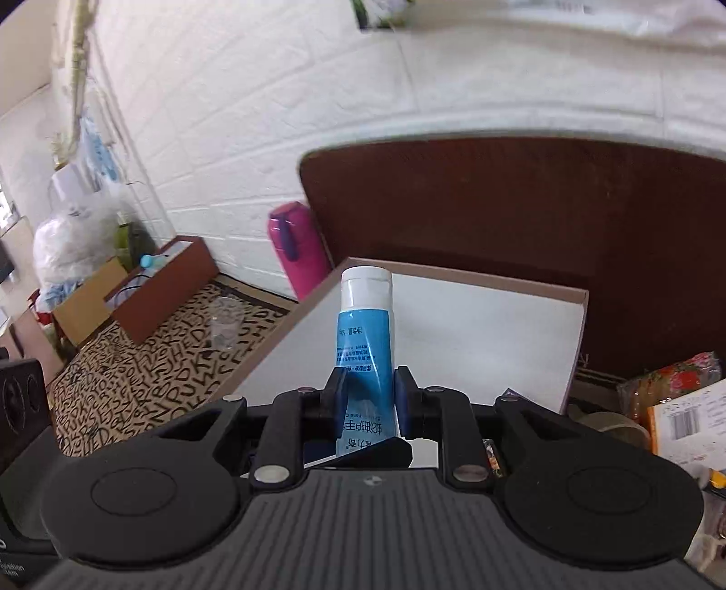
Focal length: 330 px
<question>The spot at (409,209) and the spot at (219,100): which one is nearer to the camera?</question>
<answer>spot at (409,209)</answer>
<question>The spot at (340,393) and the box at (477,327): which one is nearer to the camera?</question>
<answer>spot at (340,393)</answer>
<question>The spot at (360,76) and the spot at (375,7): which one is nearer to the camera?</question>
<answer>spot at (375,7)</answer>
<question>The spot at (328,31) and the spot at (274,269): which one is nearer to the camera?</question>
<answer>spot at (328,31)</answer>
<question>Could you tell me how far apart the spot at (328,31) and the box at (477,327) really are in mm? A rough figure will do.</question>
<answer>324</answer>
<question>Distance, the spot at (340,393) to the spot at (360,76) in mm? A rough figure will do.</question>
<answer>278</answer>
